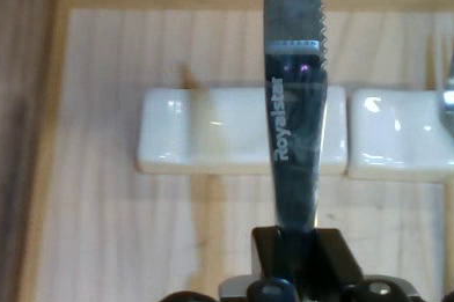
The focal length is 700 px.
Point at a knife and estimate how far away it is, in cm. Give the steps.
Location: (294, 19)
Opposite edges: (264, 51), (324, 49)
Apparent size = √((324 - 264)² + (51 - 49)²) = 60 px
Real size ≈ 1.4 cm
Distance from the camera = focal length × real size / apparent size = 700 × 1.4 / 60 = 16.3 cm
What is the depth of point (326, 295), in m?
0.159
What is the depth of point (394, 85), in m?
0.368
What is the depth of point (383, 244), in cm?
34.9
